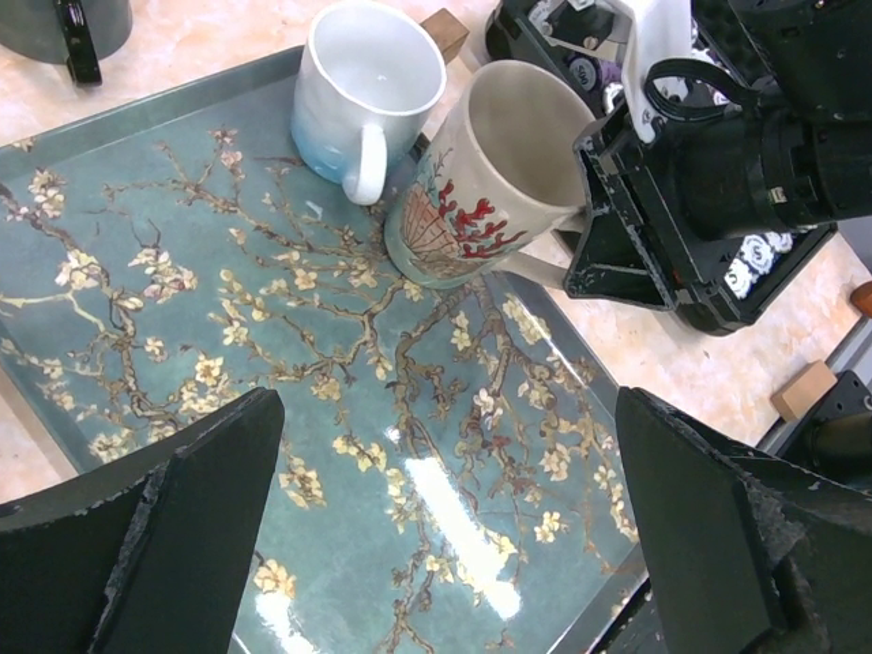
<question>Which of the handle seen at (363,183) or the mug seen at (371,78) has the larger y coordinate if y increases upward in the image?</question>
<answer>the mug</answer>
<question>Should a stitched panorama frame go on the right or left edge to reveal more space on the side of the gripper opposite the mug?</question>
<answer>right</answer>
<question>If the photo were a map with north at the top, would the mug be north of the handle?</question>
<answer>yes</answer>
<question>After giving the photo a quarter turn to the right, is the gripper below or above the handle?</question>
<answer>below</answer>
